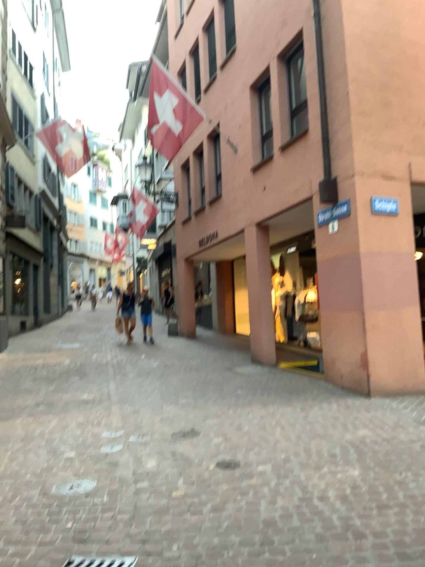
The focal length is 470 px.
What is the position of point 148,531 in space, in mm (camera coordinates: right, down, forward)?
(-359, 1442, 2691)

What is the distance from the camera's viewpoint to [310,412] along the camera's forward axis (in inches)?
181

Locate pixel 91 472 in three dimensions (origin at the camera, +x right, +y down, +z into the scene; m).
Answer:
(-0.96, 1.54, 3.76)

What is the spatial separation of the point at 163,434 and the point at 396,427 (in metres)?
2.06

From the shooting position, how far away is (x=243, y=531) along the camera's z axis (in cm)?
265

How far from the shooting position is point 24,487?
133 inches

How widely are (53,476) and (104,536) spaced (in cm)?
117

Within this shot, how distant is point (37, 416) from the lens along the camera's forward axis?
4.88 meters

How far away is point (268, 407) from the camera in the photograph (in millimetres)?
4836

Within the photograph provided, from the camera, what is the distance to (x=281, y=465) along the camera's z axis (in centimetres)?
367

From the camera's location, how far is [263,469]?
3607 millimetres

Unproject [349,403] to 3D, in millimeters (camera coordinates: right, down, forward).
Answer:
(1387, 1261, 4758)

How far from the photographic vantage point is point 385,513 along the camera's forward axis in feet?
9.24

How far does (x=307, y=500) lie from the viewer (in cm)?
302
